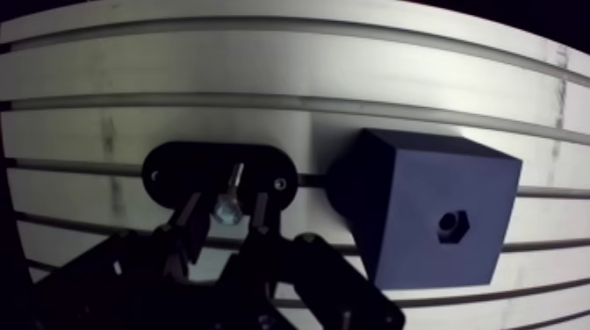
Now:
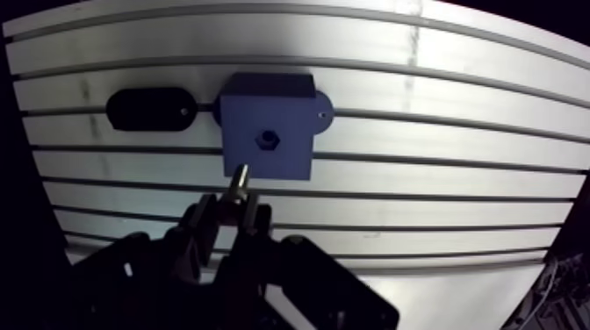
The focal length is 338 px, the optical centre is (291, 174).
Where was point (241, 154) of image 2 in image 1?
[407, 250]
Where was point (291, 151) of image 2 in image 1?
[478, 242]
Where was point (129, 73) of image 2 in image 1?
[187, 115]
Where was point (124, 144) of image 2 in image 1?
hidden
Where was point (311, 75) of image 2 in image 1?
[465, 137]
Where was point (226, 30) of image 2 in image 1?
[354, 61]
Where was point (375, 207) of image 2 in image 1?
[500, 309]
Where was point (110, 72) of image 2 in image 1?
[154, 111]
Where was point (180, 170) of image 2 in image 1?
hidden
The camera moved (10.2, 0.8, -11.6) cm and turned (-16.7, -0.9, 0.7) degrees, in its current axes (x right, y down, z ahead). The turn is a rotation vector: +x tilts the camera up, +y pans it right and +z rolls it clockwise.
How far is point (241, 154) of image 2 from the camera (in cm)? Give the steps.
Match in image 1: (407, 250)
Lens distortion: too large to triangulate
Depth ≈ 27.7 cm
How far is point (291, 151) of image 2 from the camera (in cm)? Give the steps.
Match in image 1: (478, 242)
Lens distortion: too large to triangulate
Depth ≈ 27.5 cm
